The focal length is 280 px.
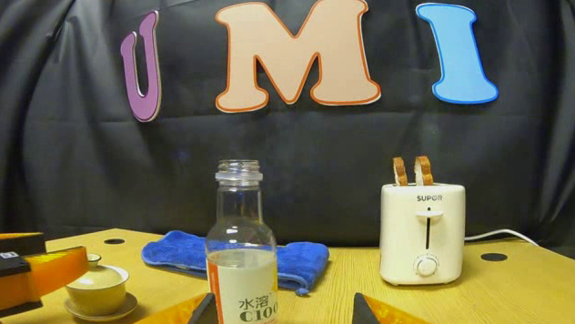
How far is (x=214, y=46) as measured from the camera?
620 mm

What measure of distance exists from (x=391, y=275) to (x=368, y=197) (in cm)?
23.0

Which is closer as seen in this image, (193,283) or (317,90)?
(193,283)

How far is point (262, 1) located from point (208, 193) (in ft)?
1.913

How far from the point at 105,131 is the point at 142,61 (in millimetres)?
260

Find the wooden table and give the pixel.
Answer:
(532, 311)

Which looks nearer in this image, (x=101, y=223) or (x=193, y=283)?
(x=193, y=283)

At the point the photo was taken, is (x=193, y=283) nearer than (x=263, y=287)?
No

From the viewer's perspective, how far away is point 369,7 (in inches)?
20.88

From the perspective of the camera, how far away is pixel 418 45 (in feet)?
1.697

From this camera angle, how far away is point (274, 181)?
2.052ft

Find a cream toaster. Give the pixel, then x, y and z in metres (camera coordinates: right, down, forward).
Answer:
(423, 229), at (0.209, 0.114, 0.374)

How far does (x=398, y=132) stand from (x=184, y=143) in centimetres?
51.3

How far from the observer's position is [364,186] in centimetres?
58.0

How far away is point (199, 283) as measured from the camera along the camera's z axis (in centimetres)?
39.6

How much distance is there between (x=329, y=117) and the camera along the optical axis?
0.584 m

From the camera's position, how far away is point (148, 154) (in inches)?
27.52

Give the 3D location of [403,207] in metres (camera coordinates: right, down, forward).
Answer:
(0.181, 0.078, 0.397)

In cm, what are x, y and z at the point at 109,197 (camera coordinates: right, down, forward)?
(-56.5, 11.2, 72.5)

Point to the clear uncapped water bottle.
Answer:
(244,276)

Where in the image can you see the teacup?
[96,288]
